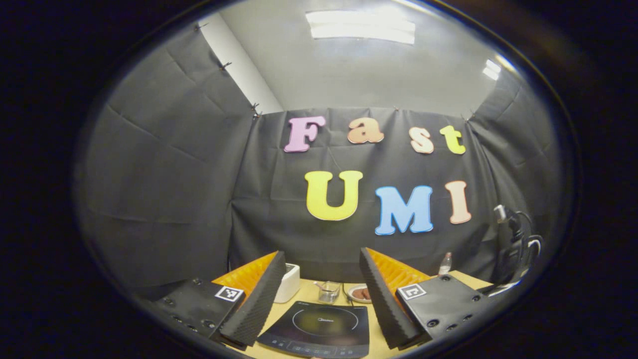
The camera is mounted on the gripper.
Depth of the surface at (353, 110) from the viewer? 1205 mm
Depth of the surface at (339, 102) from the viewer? 2575 mm
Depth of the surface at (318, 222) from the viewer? 927 mm
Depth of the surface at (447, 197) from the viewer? 813 mm
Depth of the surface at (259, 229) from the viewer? 954 mm
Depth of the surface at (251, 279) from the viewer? 88 mm
